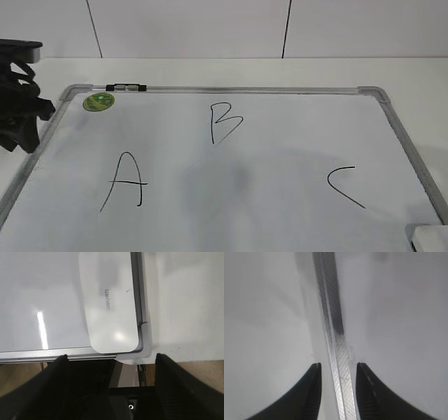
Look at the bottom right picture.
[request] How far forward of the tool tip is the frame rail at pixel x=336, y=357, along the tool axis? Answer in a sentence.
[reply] Along the tool axis, the frame rail at pixel x=336, y=357 sits beyond the tool tip by 1.8 in.
